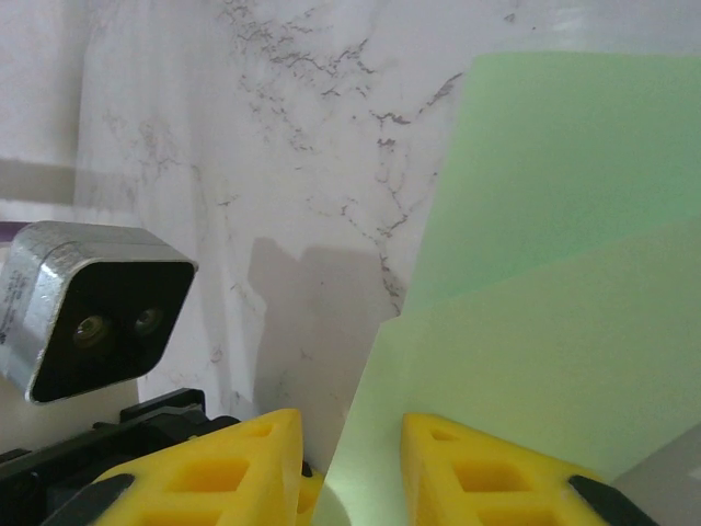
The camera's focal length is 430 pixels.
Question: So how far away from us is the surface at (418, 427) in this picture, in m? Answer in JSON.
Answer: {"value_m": 0.081}

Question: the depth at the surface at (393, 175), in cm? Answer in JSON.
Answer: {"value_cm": 11.8}

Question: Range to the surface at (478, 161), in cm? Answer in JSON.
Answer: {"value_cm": 9.1}

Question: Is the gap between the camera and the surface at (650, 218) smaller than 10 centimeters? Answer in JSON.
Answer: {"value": true}

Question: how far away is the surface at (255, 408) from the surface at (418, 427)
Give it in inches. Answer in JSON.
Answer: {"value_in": 4.3}

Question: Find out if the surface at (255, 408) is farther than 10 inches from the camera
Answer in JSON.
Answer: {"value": false}

